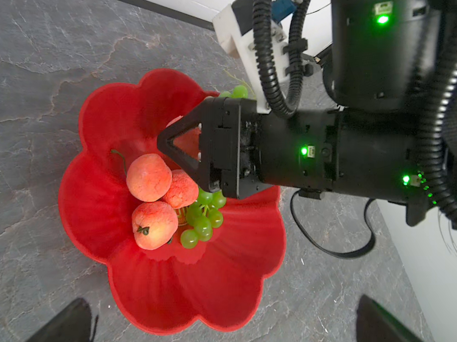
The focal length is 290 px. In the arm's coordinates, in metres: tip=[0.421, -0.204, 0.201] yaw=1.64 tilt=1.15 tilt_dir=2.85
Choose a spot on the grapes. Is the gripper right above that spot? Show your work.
Grapes: at (206, 227)
Where the gripper would land: (72, 323)
Error right in the picture: about 0.102 m
Error up in the picture: about 0.082 m
Picture right, in the arm's axes = (cos(yaw), sin(yaw)) = (cos(1.64), sin(1.64)) = (-0.069, 0.998)
Picture up, in the arm's axes = (-sin(yaw), cos(yaw)) = (-0.998, -0.069)
Move = error right * picture right + error up * picture up = 0.102 * (-0.069, 0.998) + 0.082 * (-0.998, -0.069) = (-0.089, 0.096) m
New position = tip + move = (0.421, -0.204) + (-0.089, 0.096) = (0.332, -0.108) m
Distance to move = sqrt((-0.089)^2 + 0.096^2) = 0.131 m
Lined up (within 0.02 m)? 0.131 >= 0.02, so no
